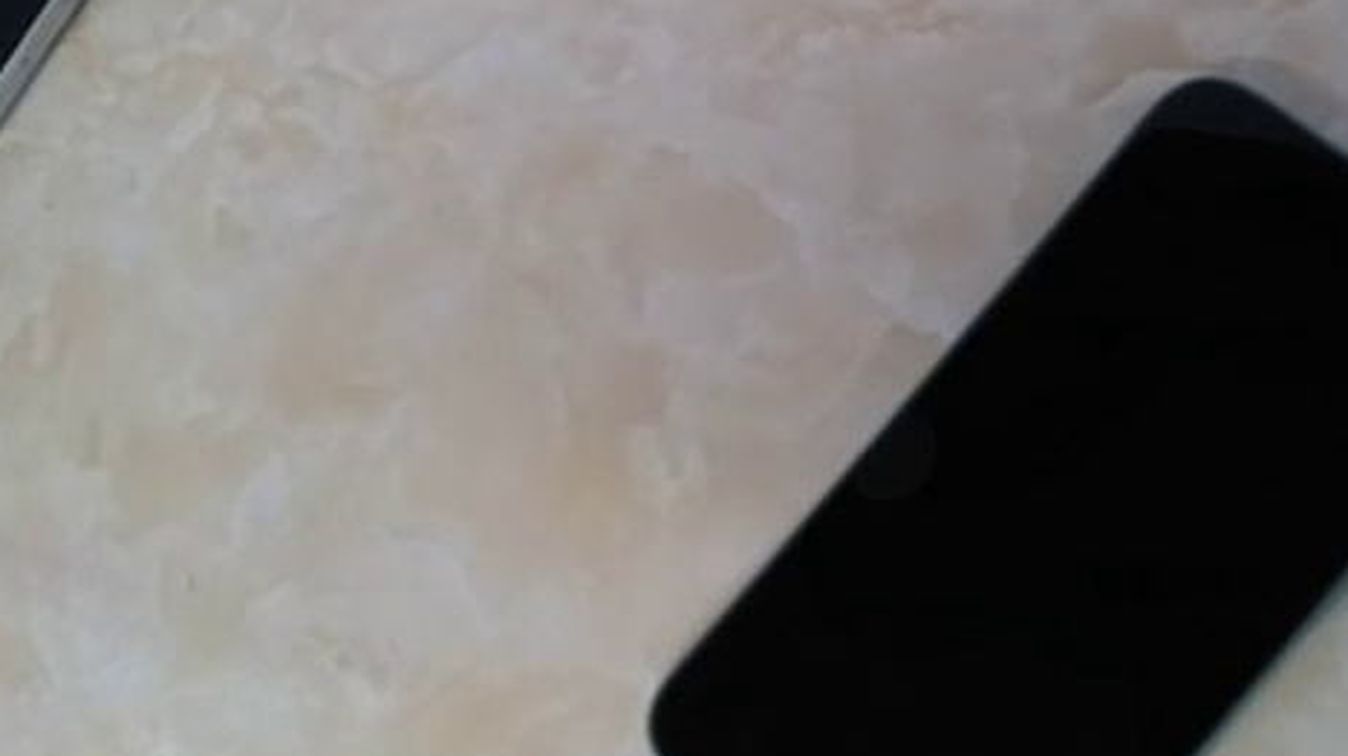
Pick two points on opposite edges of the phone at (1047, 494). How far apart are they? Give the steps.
Real span ≈ 6.9 cm
Edges: (923, 388), (1259, 675)
Span in the image = √((1259 − 923)² + (675 − 388)²) = 442 px
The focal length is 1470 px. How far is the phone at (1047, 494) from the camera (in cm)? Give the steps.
Distance from the camera = focal length × real span ÷ span in the image = 1470 × 6.9 ÷ 442 = 22.9 cm
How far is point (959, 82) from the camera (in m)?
0.26
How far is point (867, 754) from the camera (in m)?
0.22
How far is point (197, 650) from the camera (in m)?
0.26
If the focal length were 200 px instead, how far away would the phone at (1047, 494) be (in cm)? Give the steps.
Distance from the camera = focal length × real span ÷ span in the image = 200 × 6.9 ÷ 442 = 3.1 cm
